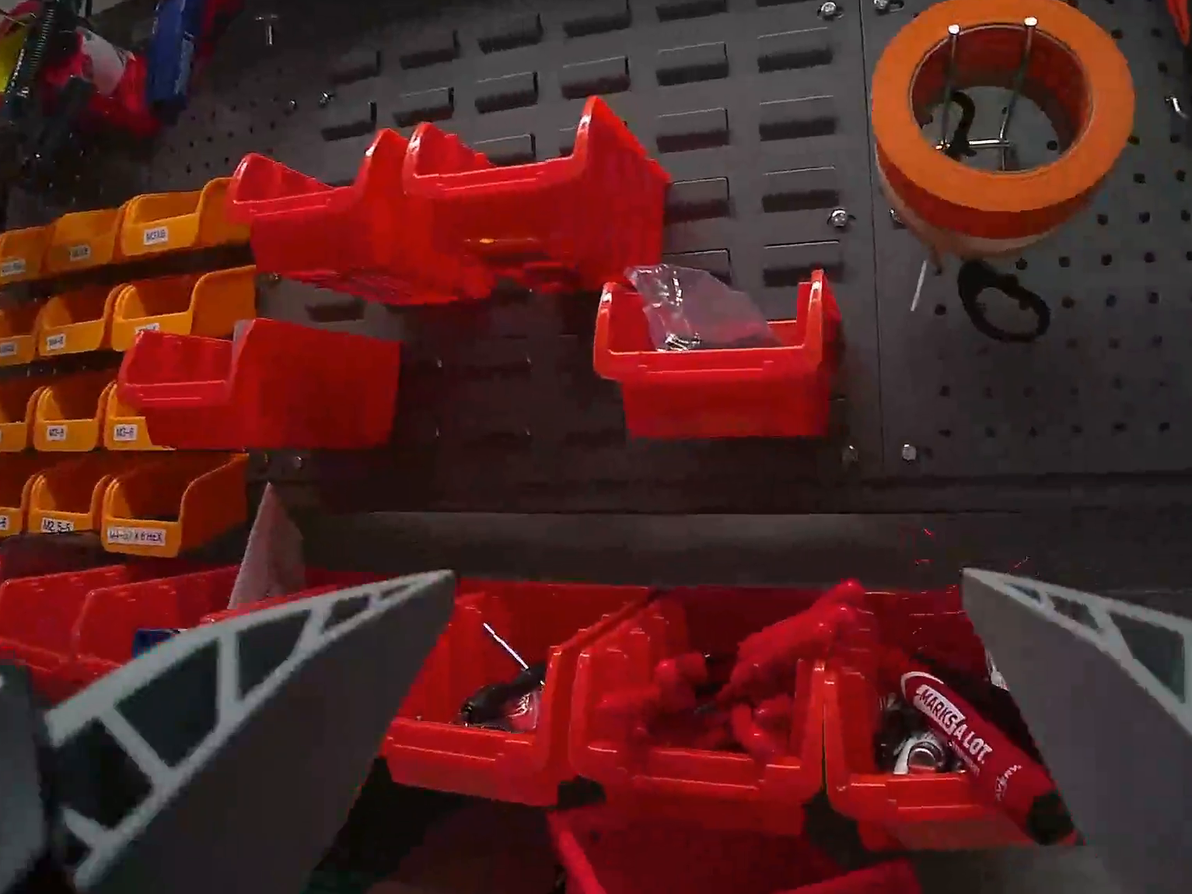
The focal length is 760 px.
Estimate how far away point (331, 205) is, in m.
0.391
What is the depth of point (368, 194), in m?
0.389
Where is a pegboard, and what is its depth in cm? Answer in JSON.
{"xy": [718, 55], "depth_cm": 51.9}
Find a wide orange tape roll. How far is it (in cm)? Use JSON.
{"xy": [1078, 76], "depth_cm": 33.0}
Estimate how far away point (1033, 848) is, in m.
0.403
